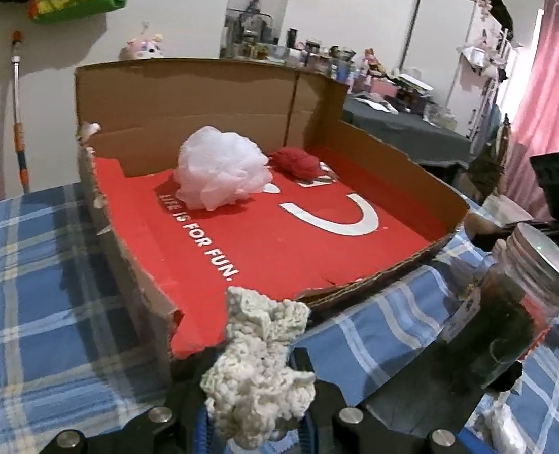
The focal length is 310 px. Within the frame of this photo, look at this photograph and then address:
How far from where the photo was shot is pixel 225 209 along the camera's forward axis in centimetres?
30.8

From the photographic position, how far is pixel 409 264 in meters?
0.256

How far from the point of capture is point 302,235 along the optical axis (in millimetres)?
299

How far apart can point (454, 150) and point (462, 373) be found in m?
1.677

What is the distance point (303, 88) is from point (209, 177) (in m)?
0.235

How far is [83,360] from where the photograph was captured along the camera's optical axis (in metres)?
0.143

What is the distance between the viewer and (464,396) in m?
0.110

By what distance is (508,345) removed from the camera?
0.140 metres

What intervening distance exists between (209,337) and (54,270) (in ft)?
0.459

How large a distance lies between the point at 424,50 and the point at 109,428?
90.38 inches

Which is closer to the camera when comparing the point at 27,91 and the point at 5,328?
the point at 5,328

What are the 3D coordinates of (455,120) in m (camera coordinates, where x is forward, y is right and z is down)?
(1.520, 1.008, -0.649)

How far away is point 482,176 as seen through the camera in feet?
6.249

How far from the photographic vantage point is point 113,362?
14.9 cm

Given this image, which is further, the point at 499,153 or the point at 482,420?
the point at 499,153

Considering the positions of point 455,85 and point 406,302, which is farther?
point 455,85

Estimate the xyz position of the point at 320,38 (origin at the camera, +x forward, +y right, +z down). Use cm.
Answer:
(141.5, 23.1, -100.2)

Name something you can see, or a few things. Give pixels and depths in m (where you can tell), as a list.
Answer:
- red yarn ball (297, 163): 0.408 m
- metal lid (549, 257)
- white mesh puff (220, 173)
- dark flat box (420, 393): 0.108 m
- cardboard box (147, 281): 0.129 m
